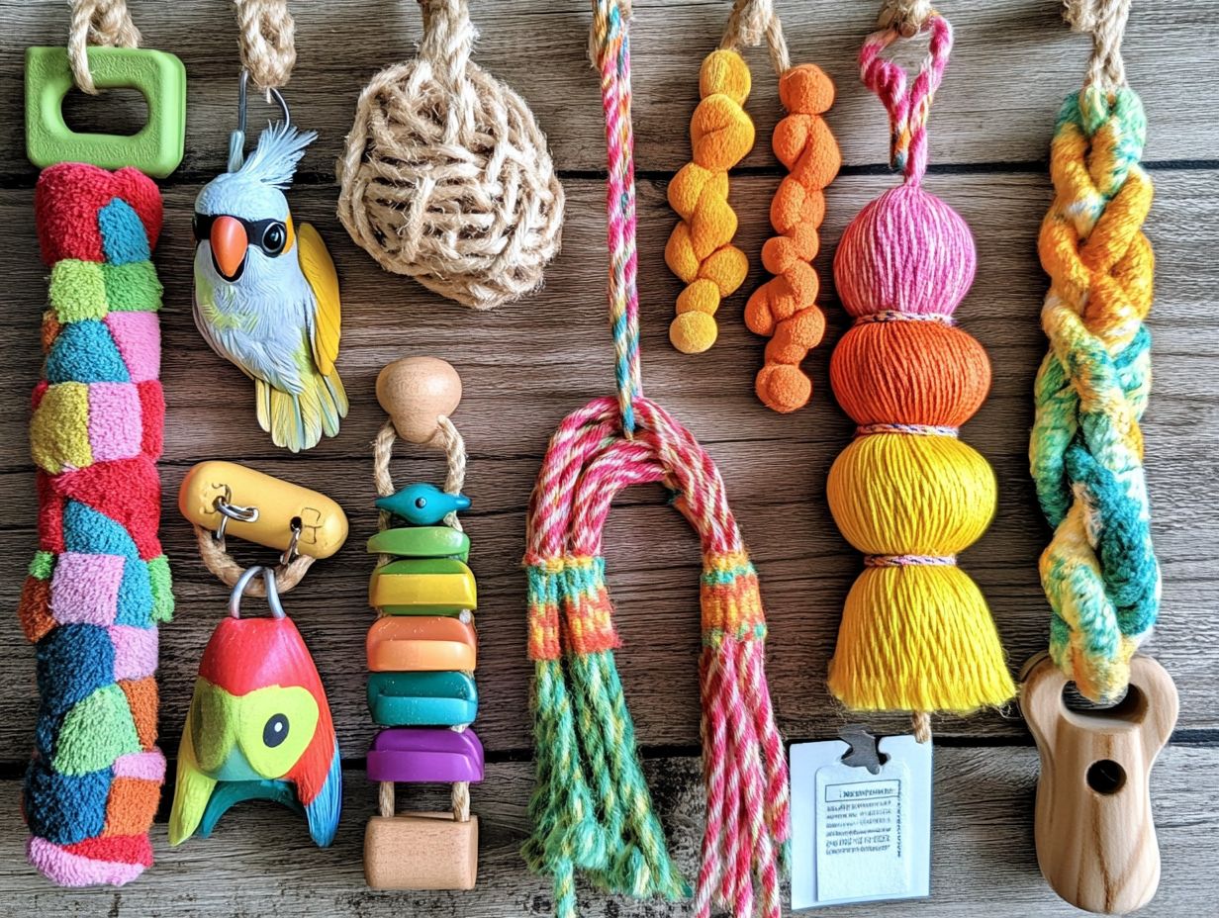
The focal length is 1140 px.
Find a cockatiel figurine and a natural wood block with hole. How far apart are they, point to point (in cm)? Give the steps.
Cockatiel figurine: pixel (271, 292), depth ≈ 40.3 cm
Natural wood block with hole: pixel (1098, 785), depth ≈ 42.0 cm
Gap in the image plane ≈ 34.8 cm
Depth gap = 42.0 − 40.3 = 1.7 cm
Straight-line distance = √(gap in the image plane² + depth gap²) = √(34.8² + 1.7²) = 34.8 cm
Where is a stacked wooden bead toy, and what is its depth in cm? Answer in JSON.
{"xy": [423, 646], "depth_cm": 40.4}
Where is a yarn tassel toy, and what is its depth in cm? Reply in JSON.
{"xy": [910, 433], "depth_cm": 40.7}
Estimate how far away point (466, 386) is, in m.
0.430
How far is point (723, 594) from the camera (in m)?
0.410
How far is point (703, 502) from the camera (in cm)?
41.4
